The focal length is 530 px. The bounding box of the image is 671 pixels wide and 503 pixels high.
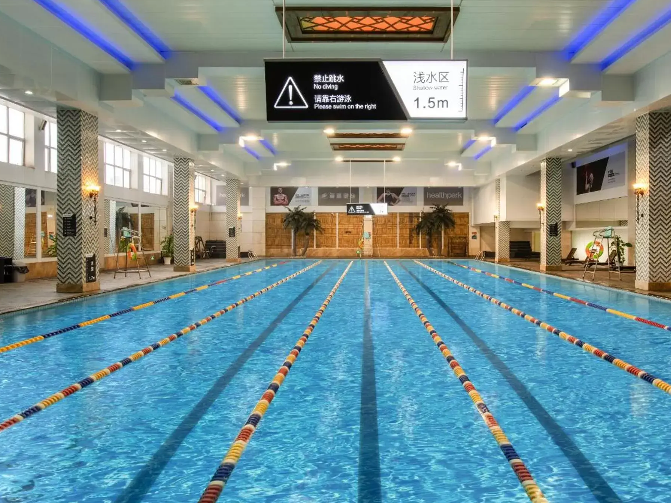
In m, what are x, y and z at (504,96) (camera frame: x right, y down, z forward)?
(4.15, -3.81, 12.73)

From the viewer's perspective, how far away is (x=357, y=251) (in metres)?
28.9

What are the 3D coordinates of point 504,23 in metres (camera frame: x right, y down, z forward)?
(2.70, -3.65, 8.27)

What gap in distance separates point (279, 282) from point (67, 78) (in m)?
6.72

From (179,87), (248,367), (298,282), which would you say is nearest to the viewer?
(248,367)

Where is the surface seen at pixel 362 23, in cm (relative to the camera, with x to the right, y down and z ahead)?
(44, -365, 840)

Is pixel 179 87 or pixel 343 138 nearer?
pixel 179 87

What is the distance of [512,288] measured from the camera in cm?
1239

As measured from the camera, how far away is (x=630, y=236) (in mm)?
15865

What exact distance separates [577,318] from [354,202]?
821 inches

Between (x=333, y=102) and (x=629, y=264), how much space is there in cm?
1481

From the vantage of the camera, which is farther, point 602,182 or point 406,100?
point 602,182

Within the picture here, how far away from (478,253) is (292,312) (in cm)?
2103

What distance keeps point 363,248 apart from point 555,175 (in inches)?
523

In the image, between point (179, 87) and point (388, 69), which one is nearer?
point (388, 69)

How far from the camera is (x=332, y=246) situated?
29148mm

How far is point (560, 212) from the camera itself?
56.6ft

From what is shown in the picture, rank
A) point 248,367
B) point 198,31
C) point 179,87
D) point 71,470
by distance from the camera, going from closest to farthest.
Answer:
point 71,470 → point 248,367 → point 198,31 → point 179,87

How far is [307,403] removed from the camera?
409 centimetres

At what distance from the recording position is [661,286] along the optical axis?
34.7ft

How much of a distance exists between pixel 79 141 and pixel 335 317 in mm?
6592

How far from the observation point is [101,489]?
2810 millimetres

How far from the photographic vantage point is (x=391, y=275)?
53.8 feet
